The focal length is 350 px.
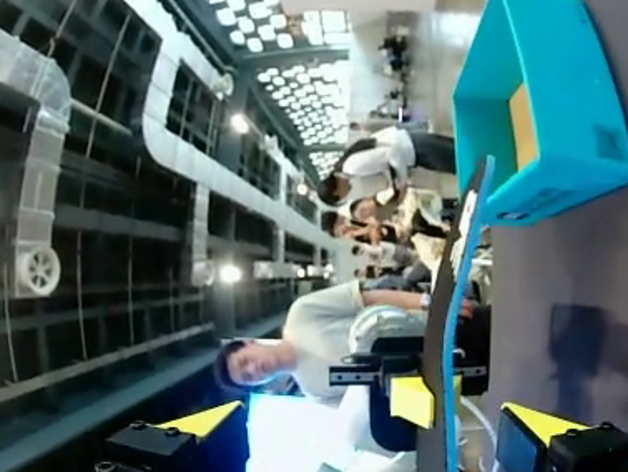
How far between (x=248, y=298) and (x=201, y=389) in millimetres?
2288

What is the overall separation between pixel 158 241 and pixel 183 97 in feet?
8.125

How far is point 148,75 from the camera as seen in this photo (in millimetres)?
4458

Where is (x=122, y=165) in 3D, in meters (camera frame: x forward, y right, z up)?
(4.348, -2.723, 1.054)

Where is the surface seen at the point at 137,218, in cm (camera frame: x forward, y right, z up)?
(474.9, -264.6, 32.8)

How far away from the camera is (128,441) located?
6.6 cm

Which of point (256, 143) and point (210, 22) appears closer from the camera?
point (210, 22)

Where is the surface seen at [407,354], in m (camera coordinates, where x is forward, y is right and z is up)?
(0.276, 0.078, -0.100)

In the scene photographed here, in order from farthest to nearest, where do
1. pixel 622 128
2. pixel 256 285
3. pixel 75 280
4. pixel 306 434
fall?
pixel 256 285 > pixel 75 280 > pixel 306 434 > pixel 622 128

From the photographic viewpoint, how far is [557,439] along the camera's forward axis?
63mm

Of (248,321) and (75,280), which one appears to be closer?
(75,280)

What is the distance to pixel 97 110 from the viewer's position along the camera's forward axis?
3660 mm

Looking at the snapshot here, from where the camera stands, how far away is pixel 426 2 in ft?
15.256

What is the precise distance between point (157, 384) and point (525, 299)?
5.411 m

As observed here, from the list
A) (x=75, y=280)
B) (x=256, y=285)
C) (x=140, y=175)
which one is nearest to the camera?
(x=75, y=280)

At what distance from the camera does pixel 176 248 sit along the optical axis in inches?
224.37

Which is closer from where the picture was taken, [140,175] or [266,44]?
[140,175]

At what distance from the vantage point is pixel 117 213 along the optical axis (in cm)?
434.9

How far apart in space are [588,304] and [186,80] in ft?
21.033

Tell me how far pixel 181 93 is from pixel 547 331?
20.404 ft

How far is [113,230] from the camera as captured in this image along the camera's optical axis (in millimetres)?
4309

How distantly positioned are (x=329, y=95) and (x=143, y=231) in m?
4.704

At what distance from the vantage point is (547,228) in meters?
0.518
